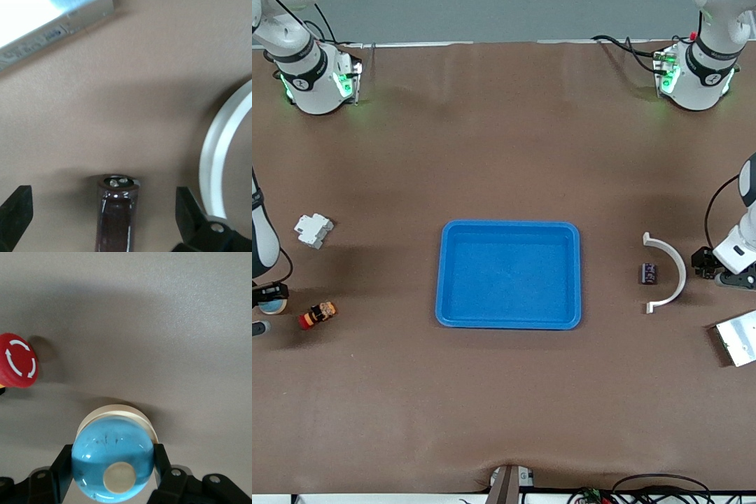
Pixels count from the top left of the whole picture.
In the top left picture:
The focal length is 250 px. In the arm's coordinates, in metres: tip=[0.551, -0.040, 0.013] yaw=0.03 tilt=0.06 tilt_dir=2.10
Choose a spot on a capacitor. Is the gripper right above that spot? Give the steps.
Capacitor: at (117, 213)
Spot straight below the gripper: (103, 199)
Error right in the image ≈ 0.010 m
Error up in the image ≈ -0.007 m
Image right, in the arm's axes = (cos(yaw), sin(yaw)) = (cos(0.03), sin(0.03)) = (1.000, 0.030)
Image up, in the arm's axes = (-sin(yaw), cos(yaw)) = (-0.030, 1.000)
Move = error right × image right + error up × image up = 0.010 × (1.000, 0.030) + (-0.007) × (-0.030, 1.000) = (0.010, -0.007) m
Goal = tip + move = (0.551, -0.040) + (0.010, -0.007) = (0.561, -0.047) m
Distance to move = √(0.010² + (-0.007)²) = 0.012 m
Lined up (within 0.02 m)? 0.012 < 0.02, so yes
